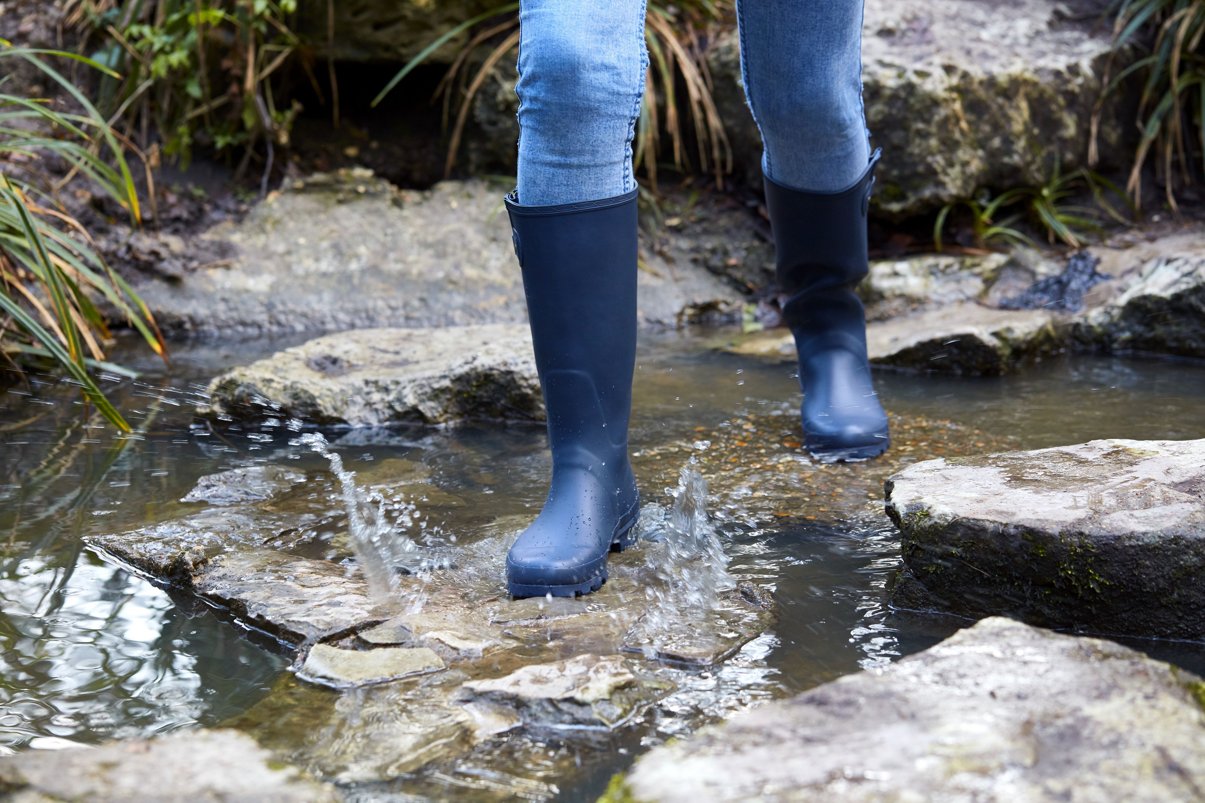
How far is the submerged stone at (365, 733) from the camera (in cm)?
255.3
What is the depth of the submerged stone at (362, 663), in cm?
263.7
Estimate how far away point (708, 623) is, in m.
2.684
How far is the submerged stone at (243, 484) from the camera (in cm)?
311.1
